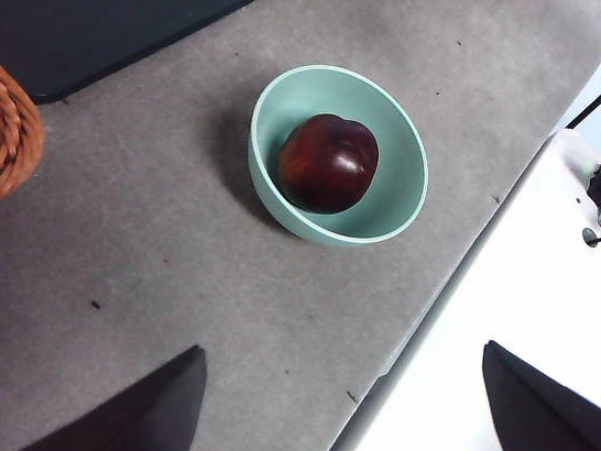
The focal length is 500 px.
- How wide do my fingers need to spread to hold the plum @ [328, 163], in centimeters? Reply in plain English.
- The plum @ [328, 163] has a width of 6.0 cm.
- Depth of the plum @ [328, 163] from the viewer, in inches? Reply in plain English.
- The plum @ [328, 163] is at a depth of 11.7 in.
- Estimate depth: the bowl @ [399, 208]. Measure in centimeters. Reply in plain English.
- The estimated depth of the bowl @ [399, 208] from the camera is 32.9 cm.
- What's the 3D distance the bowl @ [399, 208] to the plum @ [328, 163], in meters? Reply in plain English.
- The plum @ [328, 163] lies at a distance from the bowl @ [399, 208] of about 0.061 m.
